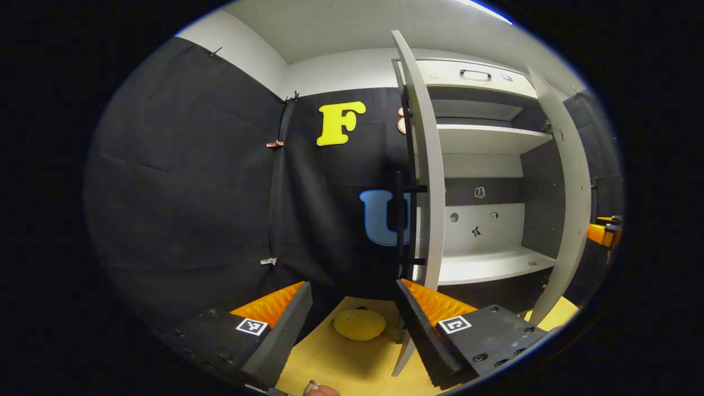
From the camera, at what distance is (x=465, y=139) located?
0.481 m

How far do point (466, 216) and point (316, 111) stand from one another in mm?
1033

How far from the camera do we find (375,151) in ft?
3.085

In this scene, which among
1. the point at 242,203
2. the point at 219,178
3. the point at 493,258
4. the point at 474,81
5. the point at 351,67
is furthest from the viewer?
the point at 351,67

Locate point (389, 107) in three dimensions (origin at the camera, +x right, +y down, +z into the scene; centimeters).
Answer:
(21.9, -59.8, 92.7)

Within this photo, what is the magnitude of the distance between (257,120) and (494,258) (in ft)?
4.154

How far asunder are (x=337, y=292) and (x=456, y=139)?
1055mm

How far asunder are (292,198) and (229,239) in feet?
1.427

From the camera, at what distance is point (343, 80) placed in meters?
1.034

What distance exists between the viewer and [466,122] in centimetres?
60.3

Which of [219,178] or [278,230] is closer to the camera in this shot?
[219,178]

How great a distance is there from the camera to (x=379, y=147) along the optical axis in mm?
937

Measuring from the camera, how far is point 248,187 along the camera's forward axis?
2.474 ft

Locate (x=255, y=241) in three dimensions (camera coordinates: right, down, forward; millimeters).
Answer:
(-468, 241, 772)

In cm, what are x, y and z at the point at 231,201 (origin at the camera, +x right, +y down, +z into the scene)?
(-51.7, 1.9, 65.9)

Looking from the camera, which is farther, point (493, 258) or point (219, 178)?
point (219, 178)

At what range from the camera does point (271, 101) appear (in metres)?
0.857

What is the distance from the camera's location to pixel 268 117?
85.7 centimetres

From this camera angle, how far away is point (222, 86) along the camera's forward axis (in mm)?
509

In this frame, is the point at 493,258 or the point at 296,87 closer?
the point at 493,258

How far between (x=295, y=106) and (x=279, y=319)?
4.083 feet

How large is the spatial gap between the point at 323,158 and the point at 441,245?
897mm

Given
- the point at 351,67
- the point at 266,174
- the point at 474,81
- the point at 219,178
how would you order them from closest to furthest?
the point at 474,81 < the point at 219,178 < the point at 266,174 < the point at 351,67
